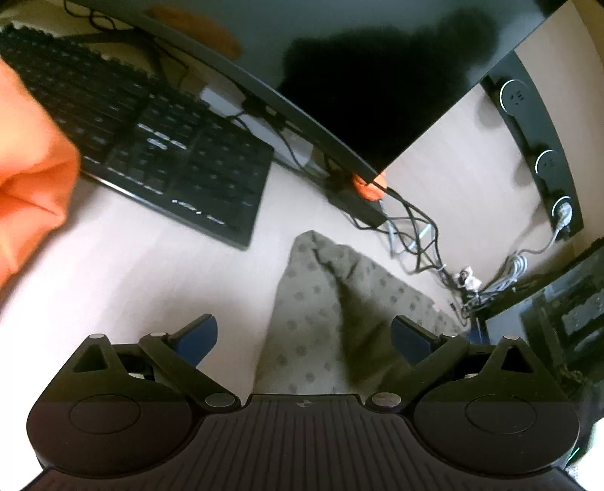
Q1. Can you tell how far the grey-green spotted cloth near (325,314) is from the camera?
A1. 10.3 inches

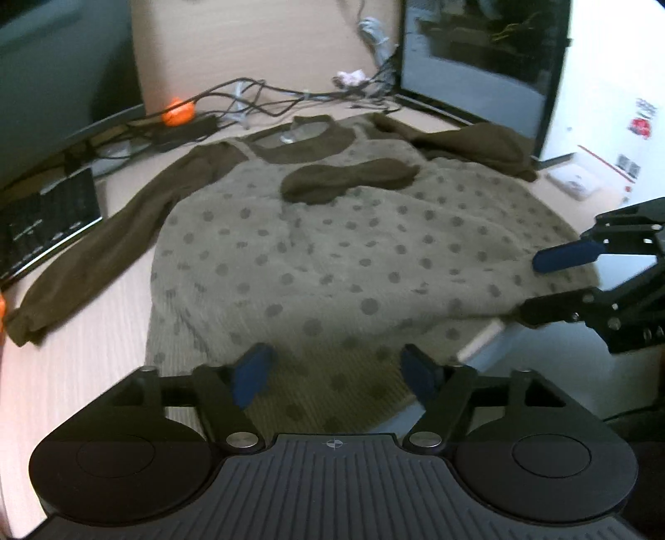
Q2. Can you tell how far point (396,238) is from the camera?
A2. 9.8 inches

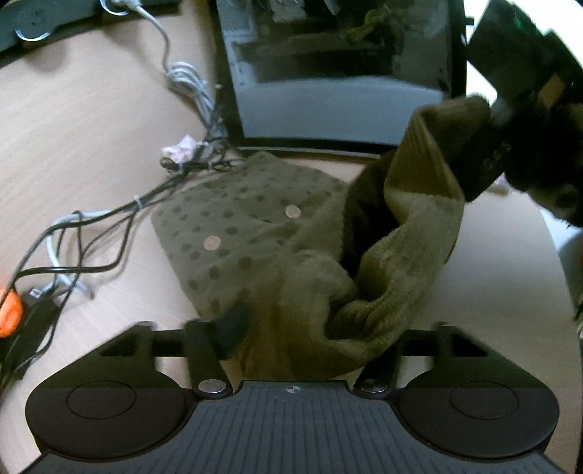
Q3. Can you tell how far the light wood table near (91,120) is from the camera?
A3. 10.2 inches

